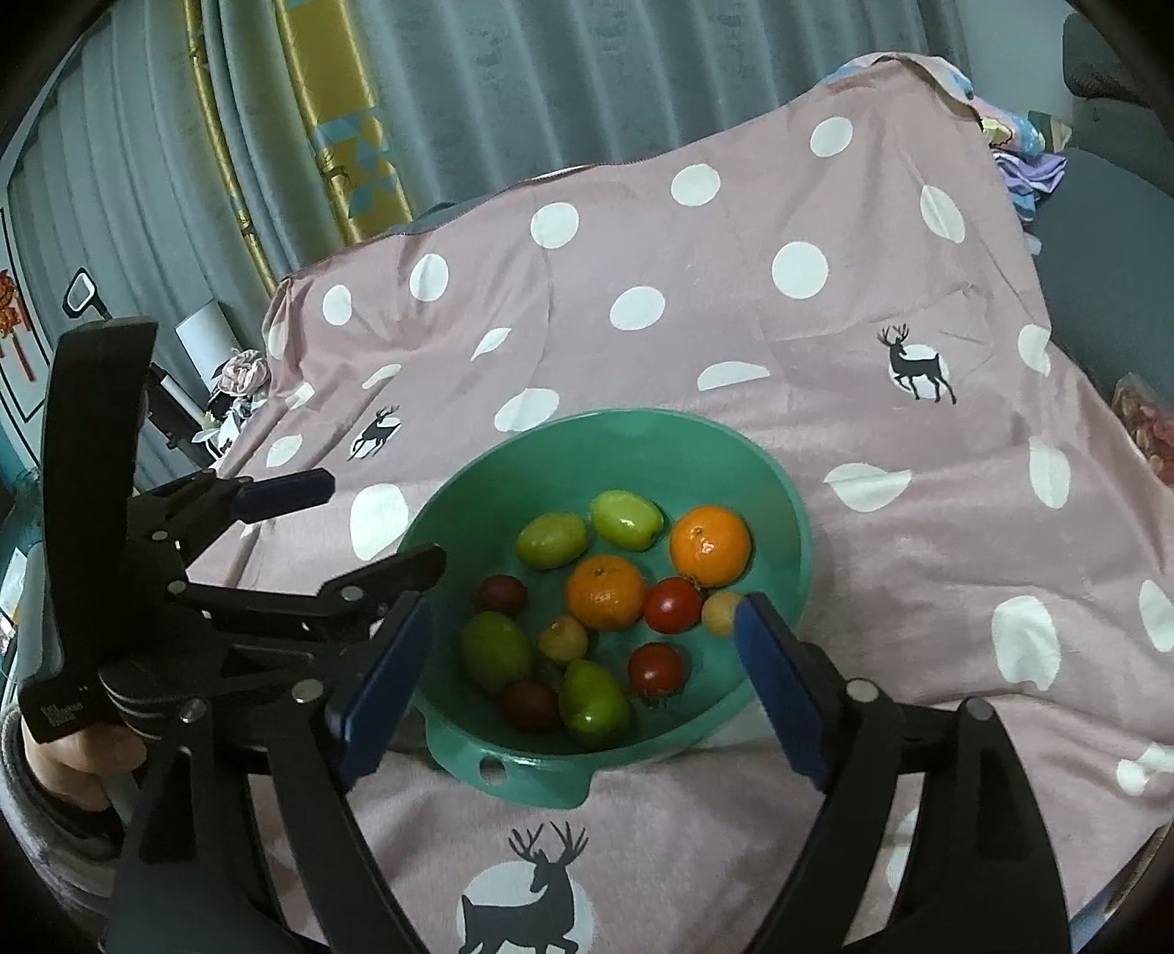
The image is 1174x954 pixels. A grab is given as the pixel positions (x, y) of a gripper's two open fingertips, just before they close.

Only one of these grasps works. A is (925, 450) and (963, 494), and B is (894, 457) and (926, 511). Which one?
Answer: B

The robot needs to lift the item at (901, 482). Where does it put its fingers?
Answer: [[889, 467], [908, 503]]

